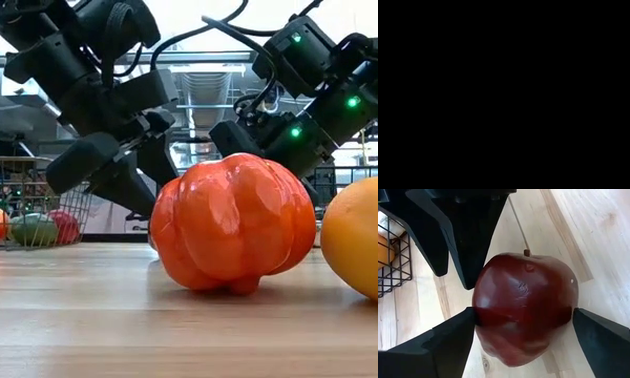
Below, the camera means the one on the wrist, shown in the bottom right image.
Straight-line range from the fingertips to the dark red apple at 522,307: 19 mm.
